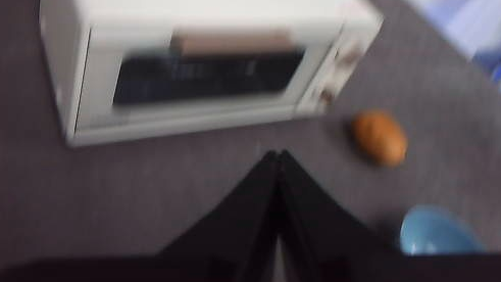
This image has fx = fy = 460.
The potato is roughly 66mm across.
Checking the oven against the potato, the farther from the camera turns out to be the potato.
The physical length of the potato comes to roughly 93mm.
